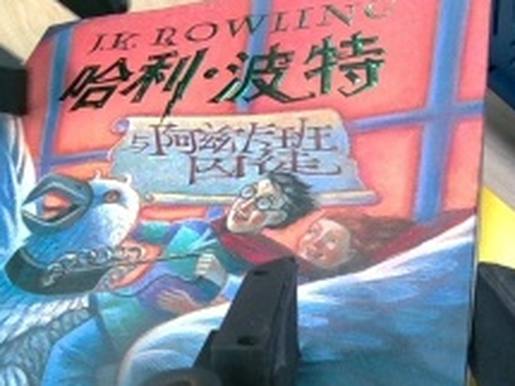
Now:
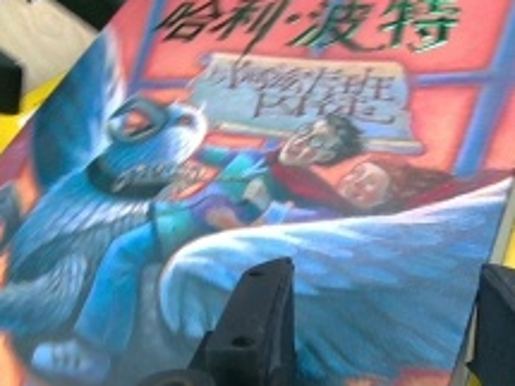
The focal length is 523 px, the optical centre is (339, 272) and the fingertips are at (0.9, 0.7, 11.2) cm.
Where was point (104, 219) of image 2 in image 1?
[38, 321]
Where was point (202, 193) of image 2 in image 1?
[147, 275]
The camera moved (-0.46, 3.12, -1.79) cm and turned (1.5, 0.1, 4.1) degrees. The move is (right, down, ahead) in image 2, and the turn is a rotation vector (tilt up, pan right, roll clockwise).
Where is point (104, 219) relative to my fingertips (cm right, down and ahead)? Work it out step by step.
In image 1: (38, 321)
Lens distortion: small
With the camera's turn undone = (38, 321) rotated by (-1.5, -0.1, -4.1) degrees = (41, 356)
Disparity in y = 356 - 219 = 137 px
Pixels from centre = 356 - 272 = 84 px
Depth = (focal length * move down - pixels from centre * move ahead) / disparity = (523 * 3.12 - 84 * (-1.79)) / 137 = (1631.76 - (-150.36)) / 137 = 1782.12 / 137 = 13.0 cm
Right of the camera = (x - centre x) * depth / focal length = (104 - 339) * 13.0 / 523 = -5.8 cm
Down from the camera = (y - centre y) * depth / focal length = (219 - 272) * 13.0 / 523 = -1.3 cm
From the fingertips = (right, down, depth) - fingertips = (-5.8, -1.3, 13.0) - (0.9, 0.7, 11.2) = (-6.7, -2.0, 1.8) cm
Between the fingers? no
